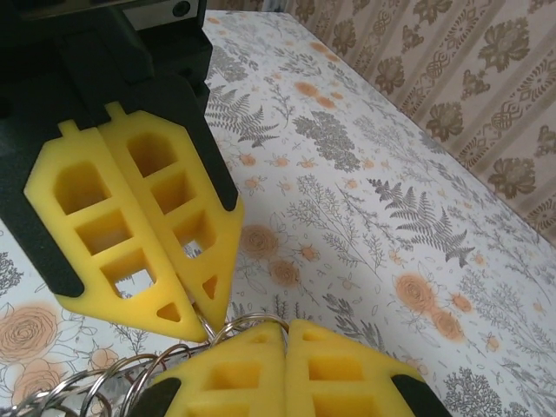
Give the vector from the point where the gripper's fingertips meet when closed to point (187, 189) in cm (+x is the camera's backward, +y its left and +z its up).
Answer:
(-0.1, 2.7, 4.1)

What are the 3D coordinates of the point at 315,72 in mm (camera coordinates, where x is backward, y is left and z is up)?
(-612, -64, 245)

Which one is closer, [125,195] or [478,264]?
[125,195]

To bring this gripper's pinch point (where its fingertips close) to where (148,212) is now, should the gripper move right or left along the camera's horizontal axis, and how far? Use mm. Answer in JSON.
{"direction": "left", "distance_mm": 34}

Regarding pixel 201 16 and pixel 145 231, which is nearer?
pixel 145 231

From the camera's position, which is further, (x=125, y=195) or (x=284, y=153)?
(x=284, y=153)

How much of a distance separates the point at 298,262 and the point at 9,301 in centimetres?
23.4

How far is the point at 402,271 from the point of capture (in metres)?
0.367

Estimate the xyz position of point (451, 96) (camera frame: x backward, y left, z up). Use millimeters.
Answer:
(-568, -288, 188)

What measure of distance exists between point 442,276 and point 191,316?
1.177 ft

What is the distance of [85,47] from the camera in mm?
78

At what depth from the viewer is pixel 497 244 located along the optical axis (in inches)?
17.46

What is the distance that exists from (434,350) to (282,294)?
6.04 inches

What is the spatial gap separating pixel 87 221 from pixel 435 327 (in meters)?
0.343

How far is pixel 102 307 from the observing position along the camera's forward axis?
7.9cm

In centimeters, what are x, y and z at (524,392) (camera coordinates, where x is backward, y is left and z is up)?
(-31.5, -22.8, -17.2)

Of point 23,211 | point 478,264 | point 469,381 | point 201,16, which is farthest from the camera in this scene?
point 478,264

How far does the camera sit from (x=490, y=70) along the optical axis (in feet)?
1.676

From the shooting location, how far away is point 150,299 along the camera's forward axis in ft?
0.277

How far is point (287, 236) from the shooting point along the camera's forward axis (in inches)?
13.89

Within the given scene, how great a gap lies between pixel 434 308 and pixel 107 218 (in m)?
0.349

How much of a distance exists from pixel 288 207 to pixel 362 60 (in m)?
0.454

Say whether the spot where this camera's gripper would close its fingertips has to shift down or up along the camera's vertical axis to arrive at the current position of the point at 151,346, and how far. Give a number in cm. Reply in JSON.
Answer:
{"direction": "down", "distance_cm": 6.7}

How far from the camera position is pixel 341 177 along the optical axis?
441mm

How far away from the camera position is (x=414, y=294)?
0.352m

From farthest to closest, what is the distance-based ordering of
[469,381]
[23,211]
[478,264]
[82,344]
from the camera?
1. [478,264]
2. [469,381]
3. [82,344]
4. [23,211]

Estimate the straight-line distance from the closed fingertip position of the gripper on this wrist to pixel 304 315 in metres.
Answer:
0.218
